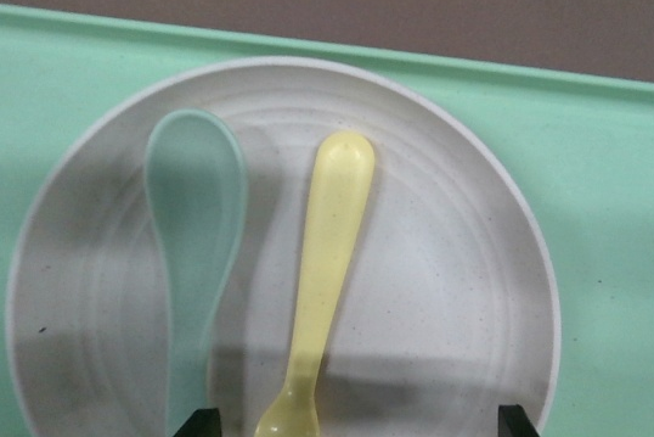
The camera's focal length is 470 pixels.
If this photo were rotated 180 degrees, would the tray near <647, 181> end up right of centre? No.
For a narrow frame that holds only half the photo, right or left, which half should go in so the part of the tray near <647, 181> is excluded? Left.
